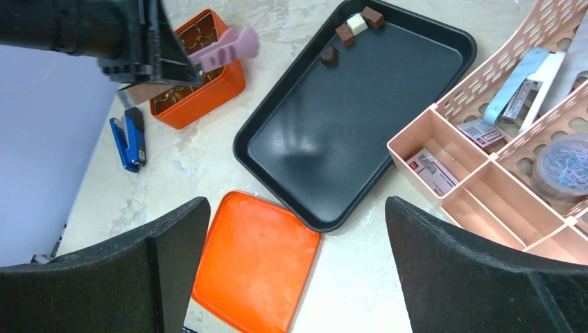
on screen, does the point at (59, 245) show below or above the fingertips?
In the frame, the point at (59, 245) is below the fingertips.

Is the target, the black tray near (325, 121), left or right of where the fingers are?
Right, judging by the image.

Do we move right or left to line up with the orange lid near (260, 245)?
Left, judging by the image.

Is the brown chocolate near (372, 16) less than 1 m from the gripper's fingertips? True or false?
true

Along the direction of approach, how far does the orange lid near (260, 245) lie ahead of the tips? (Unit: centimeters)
Approx. 11.9 cm.

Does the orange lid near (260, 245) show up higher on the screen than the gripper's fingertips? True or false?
False.

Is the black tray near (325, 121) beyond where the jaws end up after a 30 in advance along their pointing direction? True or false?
false

